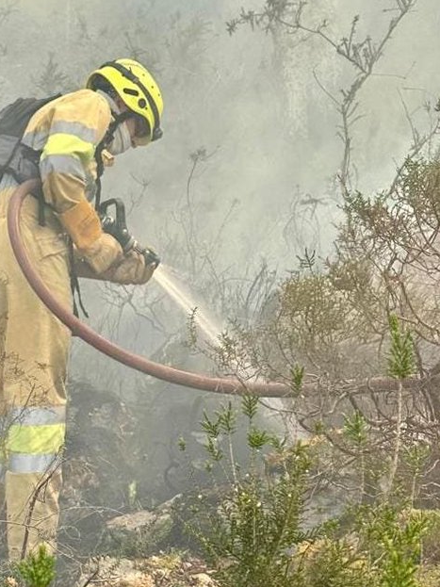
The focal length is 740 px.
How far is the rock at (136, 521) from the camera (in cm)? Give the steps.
Edge pixels: (106, 528), (166, 515)
True size ≈ 35.3 cm
Size in the image = sqrt((166 - 106)^2 + (528 - 515)^2) = 61 px
Distance from the camera = focal length * true size / size in the image = 740 * 35.3 / 61 = 428.2 cm
